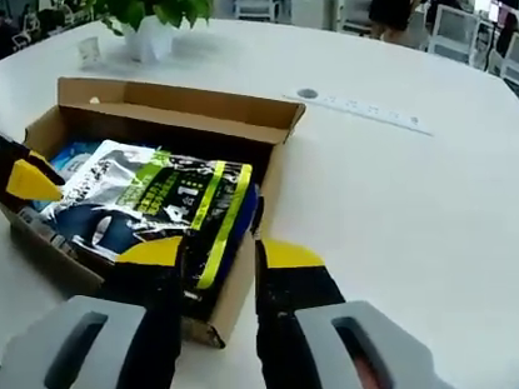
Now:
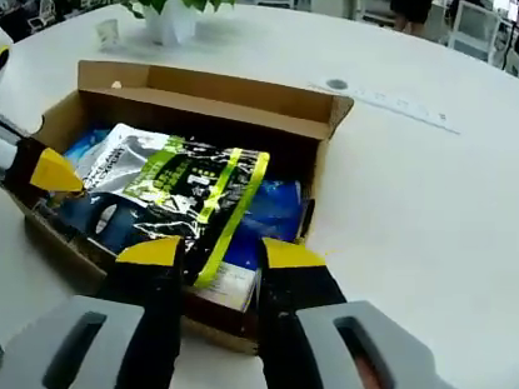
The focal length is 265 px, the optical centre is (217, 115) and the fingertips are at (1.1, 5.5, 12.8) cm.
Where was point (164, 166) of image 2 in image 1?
[153, 179]
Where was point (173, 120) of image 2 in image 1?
[148, 133]
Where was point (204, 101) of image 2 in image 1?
[179, 115]
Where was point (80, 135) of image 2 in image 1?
[61, 148]
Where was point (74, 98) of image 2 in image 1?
[54, 113]
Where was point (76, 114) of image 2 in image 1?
[58, 129]
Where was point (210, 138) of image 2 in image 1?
[184, 148]
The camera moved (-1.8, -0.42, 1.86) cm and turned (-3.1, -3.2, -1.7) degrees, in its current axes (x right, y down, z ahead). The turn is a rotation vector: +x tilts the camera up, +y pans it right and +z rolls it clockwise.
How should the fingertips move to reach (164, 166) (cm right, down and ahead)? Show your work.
Same point in image 1: (153, 179)
Lens distortion: too large to triangulate
Depth by eye ≈ 19.9 cm
Right of the camera = (x - centre x) · depth / focal length = (164 - 217) · 19.9 / 265 = -4.0 cm
Down from the camera = (y - centre y) · depth / focal length = (166 - 115) · 19.9 / 265 = 3.8 cm
From the fingertips = (right, down, depth) - fingertips = (-4.0, 3.8, 19.9) - (1.1, 5.5, 12.8) = (-5.1, -1.7, 7.1) cm
Would closing now pinch that exact spot? no
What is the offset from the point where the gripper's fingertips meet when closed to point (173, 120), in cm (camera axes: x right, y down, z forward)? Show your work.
Same point in image 1: (148, 133)
Lens distortion: too large to triangulate
Depth by eye ≈ 25.4 cm
Right of the camera = (x - centre x) · depth / focal length = (173 - 217) · 25.4 / 265 = -4.2 cm
Down from the camera = (y - centre y) · depth / focal length = (120 - 115) · 25.4 / 265 = 0.5 cm
From the fingertips = (right, down, depth) - fingertips = (-4.2, 0.5, 25.4) - (1.1, 5.5, 12.8) = (-5.3, -5.0, 12.6) cm
Would closing now pinch that exact spot? no
